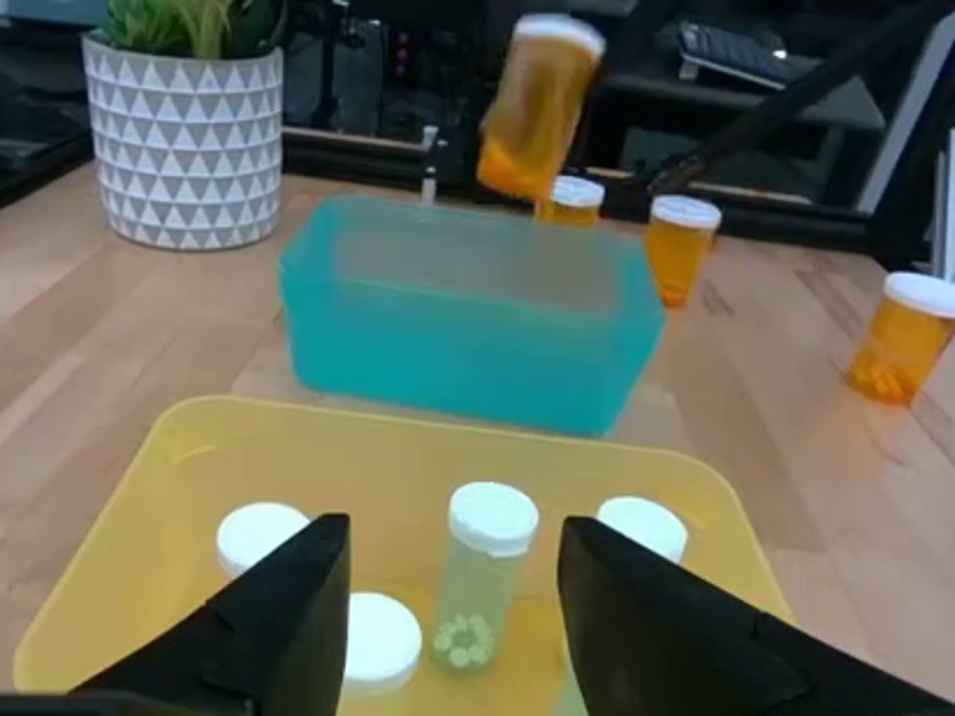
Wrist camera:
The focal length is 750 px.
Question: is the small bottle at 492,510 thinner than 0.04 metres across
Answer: Yes.

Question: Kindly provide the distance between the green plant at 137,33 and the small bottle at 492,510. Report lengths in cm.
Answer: 41.1 centimetres.

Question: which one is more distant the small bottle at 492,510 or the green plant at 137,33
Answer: The green plant.

